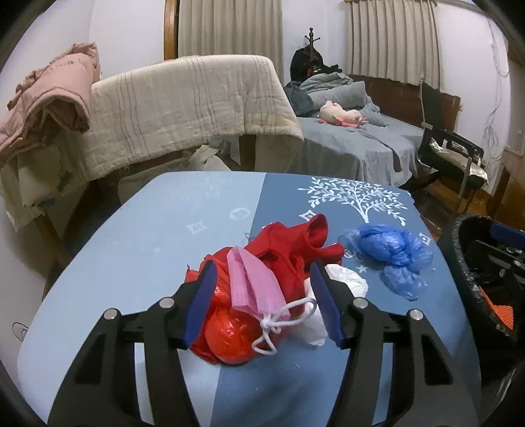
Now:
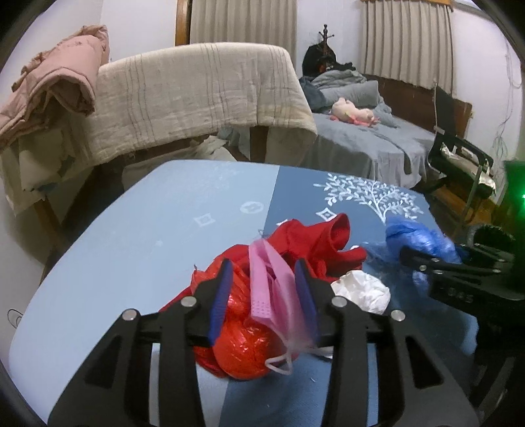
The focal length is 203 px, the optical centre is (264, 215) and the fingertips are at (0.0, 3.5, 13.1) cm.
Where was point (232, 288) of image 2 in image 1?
[219, 282]
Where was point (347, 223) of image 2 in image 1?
[325, 223]
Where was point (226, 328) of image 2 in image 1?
[215, 316]
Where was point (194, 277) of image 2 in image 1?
[187, 274]
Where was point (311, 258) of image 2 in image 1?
[291, 255]
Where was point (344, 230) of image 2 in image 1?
[322, 229]
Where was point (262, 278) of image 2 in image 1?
[239, 275]
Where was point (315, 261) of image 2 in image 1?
[294, 258]
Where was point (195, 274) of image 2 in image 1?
[188, 272]
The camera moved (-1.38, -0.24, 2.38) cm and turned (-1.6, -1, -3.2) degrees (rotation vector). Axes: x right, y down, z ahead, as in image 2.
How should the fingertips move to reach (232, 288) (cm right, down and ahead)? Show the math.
Same point in image 1: (219, 282)
Lens distortion: small
Without the rotation = (219, 282) rotated by (1.6, 1, 3.2) degrees = (220, 273)
Parallax in y = 273 - 288 = -15 px
Pixels from centre = 273 - 215 = 58 px
Depth = (focal length * move down - pixels from centre * move ahead) / parallax = (203 * (-0.24) - 58 * 2.38) / (-15) = (-48.72 - 138.04) / (-15) = -186.76 / (-15) = 12.5 cm
Right of the camera: about -2.0 cm
Down from the camera: about 4.8 cm
Offset = (right, down, depth) - fingertips = (-2.0, 4.8, 12.5) - (0.0, 3.5, 13.1) = (-2.0, 1.3, -0.6) cm
Is that point where the fingertips would close? maybe
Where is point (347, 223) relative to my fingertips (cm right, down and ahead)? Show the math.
Same point in image 1: (325, 223)
Lens distortion: too large to triangulate
Depth by eye: about 20.1 cm
Right of the camera: about 8.8 cm
Down from the camera: about 0.8 cm
Offset = (right, down, depth) - fingertips = (8.8, 0.8, 20.1) - (0.0, 3.5, 13.1) = (8.8, -2.7, 7.0) cm
Is that point where the fingertips would close? no
